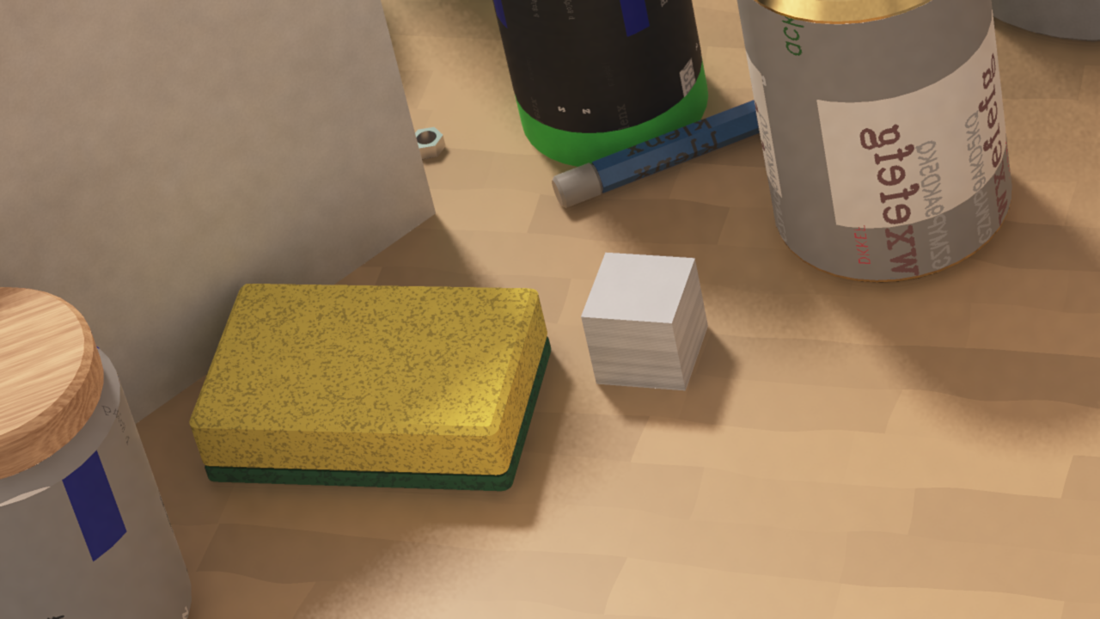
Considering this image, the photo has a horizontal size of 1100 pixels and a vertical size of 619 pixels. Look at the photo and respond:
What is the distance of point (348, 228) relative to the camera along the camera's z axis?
1.117 m

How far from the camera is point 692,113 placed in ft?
3.758

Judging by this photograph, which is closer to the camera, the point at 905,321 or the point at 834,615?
the point at 834,615

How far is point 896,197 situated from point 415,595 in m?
0.186

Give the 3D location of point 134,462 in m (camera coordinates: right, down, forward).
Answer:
(-0.115, 0.042, 0.979)

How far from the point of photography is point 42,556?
3.159 ft

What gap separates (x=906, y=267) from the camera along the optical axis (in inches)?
42.16

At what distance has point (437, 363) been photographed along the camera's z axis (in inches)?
41.35

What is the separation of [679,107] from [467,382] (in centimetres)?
14.5

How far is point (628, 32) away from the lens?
1108 mm

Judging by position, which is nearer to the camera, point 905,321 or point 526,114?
point 905,321

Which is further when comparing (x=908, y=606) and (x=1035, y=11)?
(x=1035, y=11)

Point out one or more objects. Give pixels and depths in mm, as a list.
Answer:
- nut (432, 138): 1166 mm
- block (644, 321): 1045 mm

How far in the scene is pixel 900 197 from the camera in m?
1.052

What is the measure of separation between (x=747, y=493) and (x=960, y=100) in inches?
5.17

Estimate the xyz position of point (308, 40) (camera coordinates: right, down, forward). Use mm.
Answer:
(-73, -81, 1069)

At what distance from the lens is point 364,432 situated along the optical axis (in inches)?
40.83

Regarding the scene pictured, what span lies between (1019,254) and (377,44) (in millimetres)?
207
